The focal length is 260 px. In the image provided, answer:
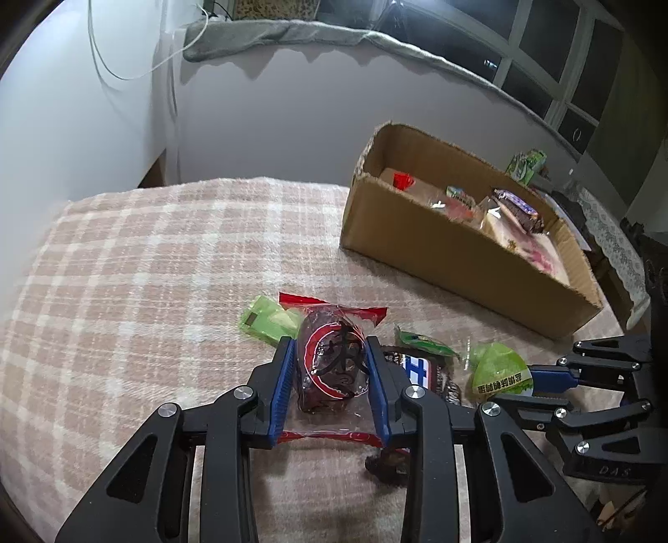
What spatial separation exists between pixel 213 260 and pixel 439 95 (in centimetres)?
70.3

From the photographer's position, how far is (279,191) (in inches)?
8.92

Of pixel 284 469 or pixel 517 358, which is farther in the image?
pixel 517 358

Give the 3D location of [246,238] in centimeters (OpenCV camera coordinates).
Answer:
(-6.2, -2.9, 18.5)

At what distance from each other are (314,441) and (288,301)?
0.260ft

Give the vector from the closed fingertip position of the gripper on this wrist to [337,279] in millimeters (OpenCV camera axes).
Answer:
(6, -34, 47)

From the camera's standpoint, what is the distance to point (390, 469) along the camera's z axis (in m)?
0.095

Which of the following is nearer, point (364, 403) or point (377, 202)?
point (364, 403)

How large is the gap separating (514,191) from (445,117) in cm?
48.8

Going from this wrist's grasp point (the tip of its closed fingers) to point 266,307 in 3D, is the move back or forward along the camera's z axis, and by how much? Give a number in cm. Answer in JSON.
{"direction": "forward", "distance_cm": 2.0}

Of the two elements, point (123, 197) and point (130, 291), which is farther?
point (123, 197)

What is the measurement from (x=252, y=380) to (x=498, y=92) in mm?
897

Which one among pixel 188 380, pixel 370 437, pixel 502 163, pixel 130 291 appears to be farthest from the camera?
pixel 502 163

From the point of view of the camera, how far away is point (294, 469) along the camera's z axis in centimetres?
9.9

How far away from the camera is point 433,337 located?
6.41 inches

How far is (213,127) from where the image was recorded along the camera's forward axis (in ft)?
1.685

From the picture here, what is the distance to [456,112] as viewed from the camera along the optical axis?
1.835 feet

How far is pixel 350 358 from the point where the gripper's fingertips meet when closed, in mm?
32

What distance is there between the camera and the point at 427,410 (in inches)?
2.66

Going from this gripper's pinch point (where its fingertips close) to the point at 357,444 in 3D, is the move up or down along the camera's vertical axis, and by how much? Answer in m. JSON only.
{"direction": "down", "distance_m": 0.051}

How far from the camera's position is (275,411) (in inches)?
2.90

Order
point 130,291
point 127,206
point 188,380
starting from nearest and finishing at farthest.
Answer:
point 188,380, point 130,291, point 127,206

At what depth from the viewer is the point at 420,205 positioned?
0.140m

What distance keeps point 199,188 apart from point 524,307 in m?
0.302

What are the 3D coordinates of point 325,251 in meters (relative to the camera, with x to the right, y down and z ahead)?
(-0.003, -0.020, 0.192)

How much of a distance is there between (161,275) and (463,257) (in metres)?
0.207

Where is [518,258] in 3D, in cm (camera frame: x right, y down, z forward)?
(12.4, -1.3, 13.6)
